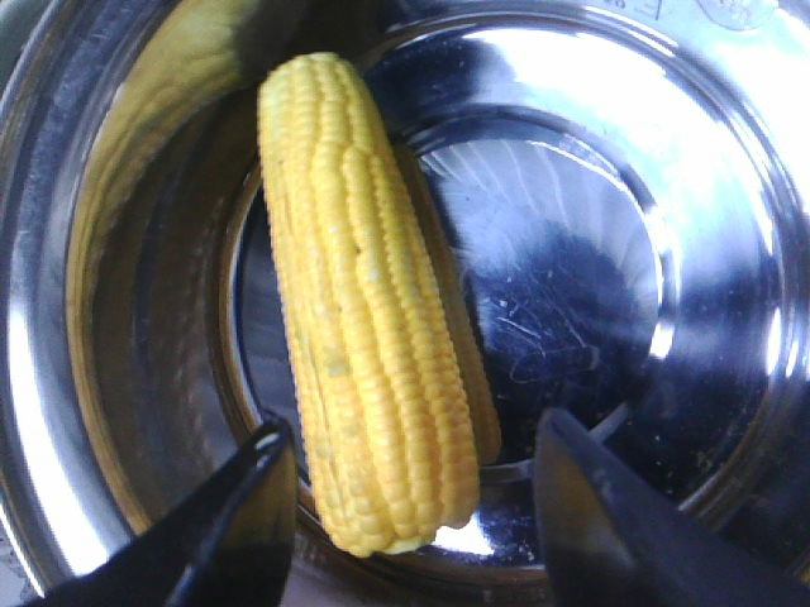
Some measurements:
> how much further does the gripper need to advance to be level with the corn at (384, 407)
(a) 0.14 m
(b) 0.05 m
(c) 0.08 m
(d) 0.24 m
(b) 0.05 m
